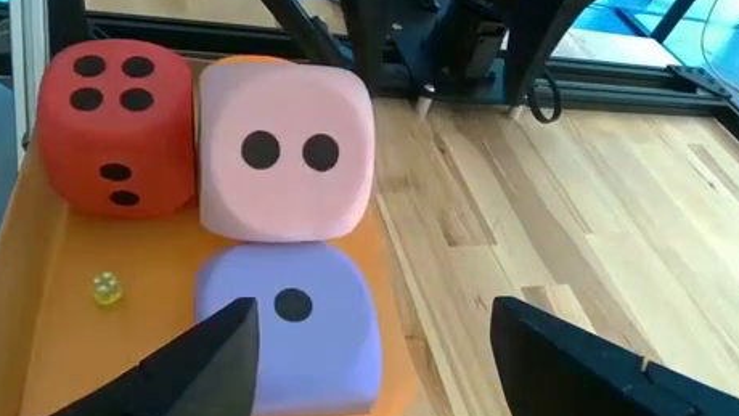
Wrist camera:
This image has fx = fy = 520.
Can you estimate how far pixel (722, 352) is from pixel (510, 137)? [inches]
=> They're about 9.8 inches apart.
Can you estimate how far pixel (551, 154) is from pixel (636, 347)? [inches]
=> They're about 8.1 inches apart.
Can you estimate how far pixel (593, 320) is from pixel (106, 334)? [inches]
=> They're about 12.8 inches apart.
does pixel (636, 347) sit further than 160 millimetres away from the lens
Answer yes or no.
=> Yes
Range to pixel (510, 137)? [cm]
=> Depth: 51.4 centimetres.
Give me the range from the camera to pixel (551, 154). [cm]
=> Pixel (551, 154) sits about 51.4 centimetres away.
